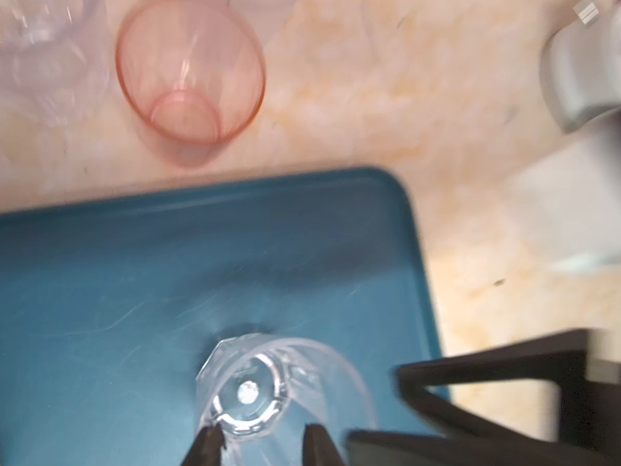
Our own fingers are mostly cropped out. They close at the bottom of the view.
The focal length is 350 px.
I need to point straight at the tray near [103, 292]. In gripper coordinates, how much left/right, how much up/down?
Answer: left 3.9 inches and down 1.4 inches
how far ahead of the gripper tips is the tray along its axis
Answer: 4.9 inches
